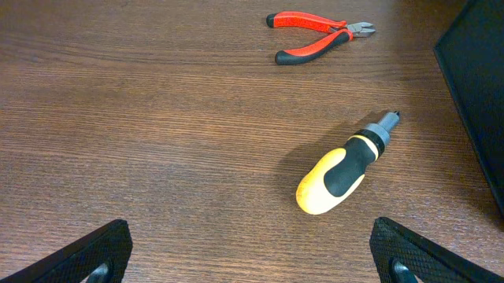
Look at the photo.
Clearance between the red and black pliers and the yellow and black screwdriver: 0.082 metres
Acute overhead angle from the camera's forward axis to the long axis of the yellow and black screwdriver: 49 degrees
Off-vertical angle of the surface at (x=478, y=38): 1 degree
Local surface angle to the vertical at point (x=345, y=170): 76 degrees
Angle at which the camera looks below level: 62 degrees
